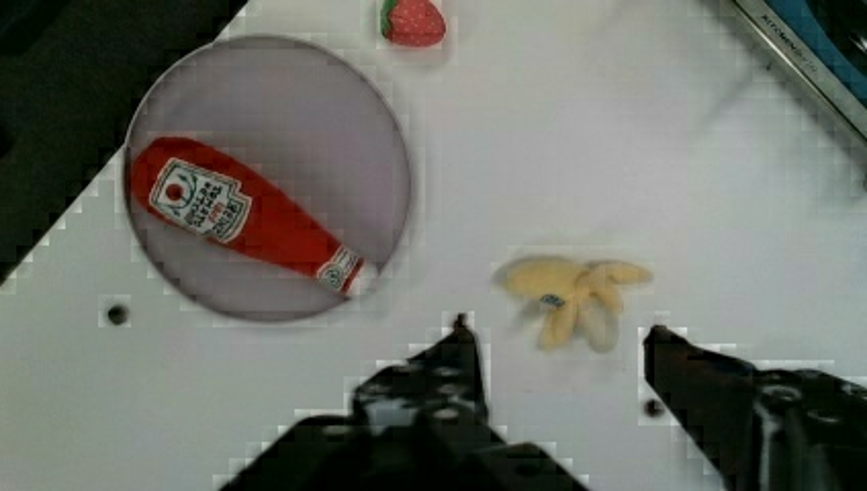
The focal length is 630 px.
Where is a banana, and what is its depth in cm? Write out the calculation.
Position in the image: (571, 295)
Opposite edges: (568, 342), (574, 260)
Apparent size = √((574 − 568)² + (342 − 260)²) = 82 px
Actual size ≈ 7.5 cm
Depth = focal length × actual size / apparent size = 630 × 7.5 / 82 = 57.6 cm
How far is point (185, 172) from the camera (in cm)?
49.5
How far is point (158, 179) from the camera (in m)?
0.49
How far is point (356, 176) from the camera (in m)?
0.55
